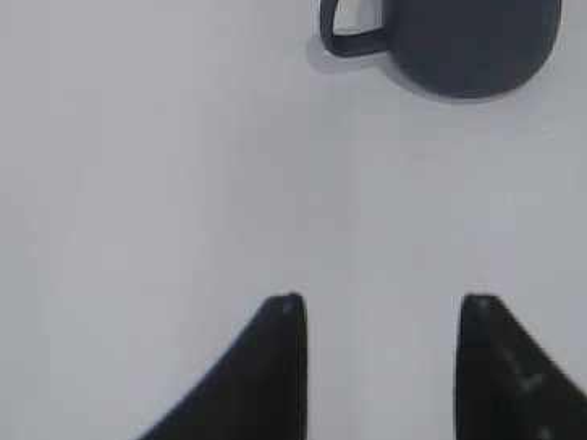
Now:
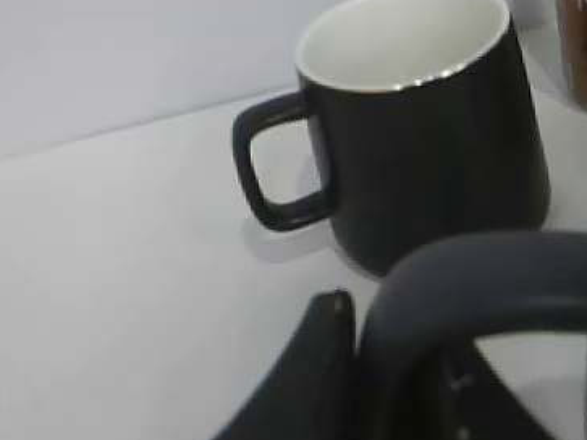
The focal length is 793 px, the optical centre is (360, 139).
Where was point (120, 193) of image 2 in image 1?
out of view
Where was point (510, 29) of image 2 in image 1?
out of view
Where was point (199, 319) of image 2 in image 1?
out of view
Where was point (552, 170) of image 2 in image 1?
out of view
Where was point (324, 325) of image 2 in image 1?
on the gripper
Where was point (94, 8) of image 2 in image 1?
out of view
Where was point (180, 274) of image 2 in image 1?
out of view
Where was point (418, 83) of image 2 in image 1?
out of view
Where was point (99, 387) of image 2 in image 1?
out of view
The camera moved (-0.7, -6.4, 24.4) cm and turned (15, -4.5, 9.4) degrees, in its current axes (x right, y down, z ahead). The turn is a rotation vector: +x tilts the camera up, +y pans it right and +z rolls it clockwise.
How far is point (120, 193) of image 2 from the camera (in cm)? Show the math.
Match in image 1: out of view, so can't triangulate
Depth ≈ 39.9 cm
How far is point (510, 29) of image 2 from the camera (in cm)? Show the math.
Match in image 1: out of view, so can't triangulate
Depth ≈ 27.6 cm
